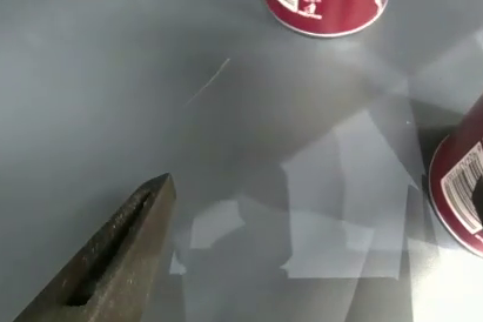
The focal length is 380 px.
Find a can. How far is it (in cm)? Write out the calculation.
Position in the image: (319, 14)
Edges: (274, 15), (380, 15)
Size in the image = 380 − 274 = 106 px
Real size ≈ 5.1 cm
Distance = focal length × real size ÷ size in the image = 380 × 5.1 ÷ 106 = 18.3 cm
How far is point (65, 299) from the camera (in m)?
0.08
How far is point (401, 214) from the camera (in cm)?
15.5
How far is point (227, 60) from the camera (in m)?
0.17
